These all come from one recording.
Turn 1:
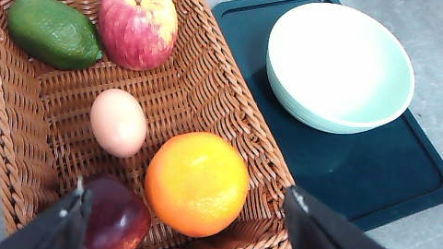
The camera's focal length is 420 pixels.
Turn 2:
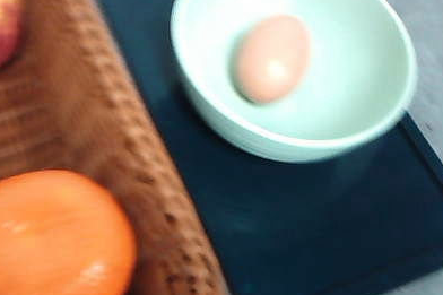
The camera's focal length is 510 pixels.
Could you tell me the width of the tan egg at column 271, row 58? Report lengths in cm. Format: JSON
{"answer_cm": 6.1}
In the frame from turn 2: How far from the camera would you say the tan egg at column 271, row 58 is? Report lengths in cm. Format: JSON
{"answer_cm": 31.8}
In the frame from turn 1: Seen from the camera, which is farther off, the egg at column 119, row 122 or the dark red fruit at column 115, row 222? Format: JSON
{"answer": "egg"}
